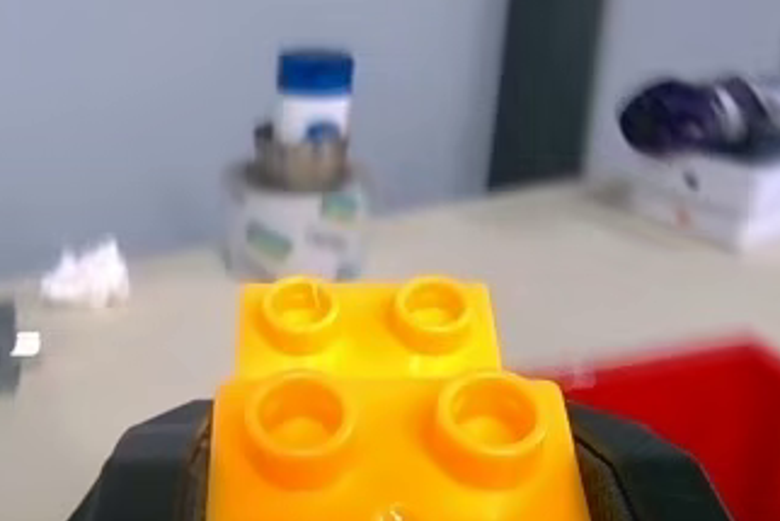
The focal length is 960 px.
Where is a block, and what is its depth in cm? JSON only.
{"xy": [425, 328], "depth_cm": 10.0}
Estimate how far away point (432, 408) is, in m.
0.088
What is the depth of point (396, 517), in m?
0.080
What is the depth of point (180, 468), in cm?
8.2
